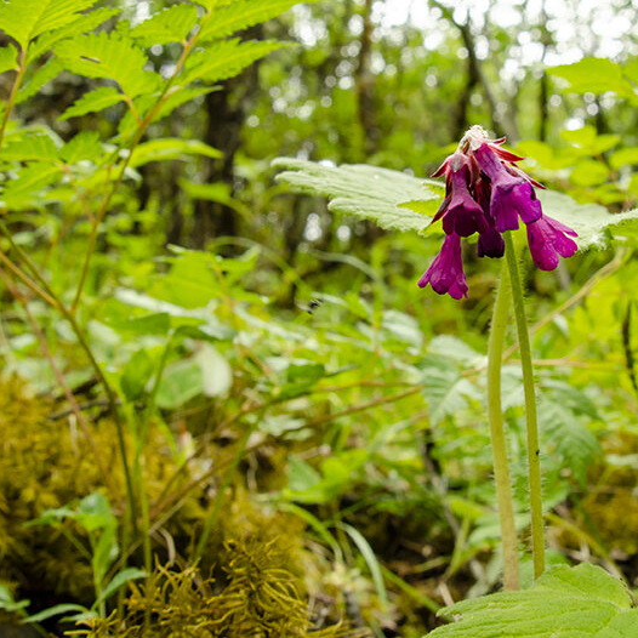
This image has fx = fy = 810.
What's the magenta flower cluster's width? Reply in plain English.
Best guess: 44 mm.
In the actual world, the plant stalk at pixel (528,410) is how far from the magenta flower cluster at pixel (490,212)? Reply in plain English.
Around 56 mm.
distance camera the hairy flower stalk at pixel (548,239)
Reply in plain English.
About 222 mm from the camera.
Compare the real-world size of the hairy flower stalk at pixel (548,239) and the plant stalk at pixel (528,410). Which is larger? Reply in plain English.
The hairy flower stalk is physically larger.
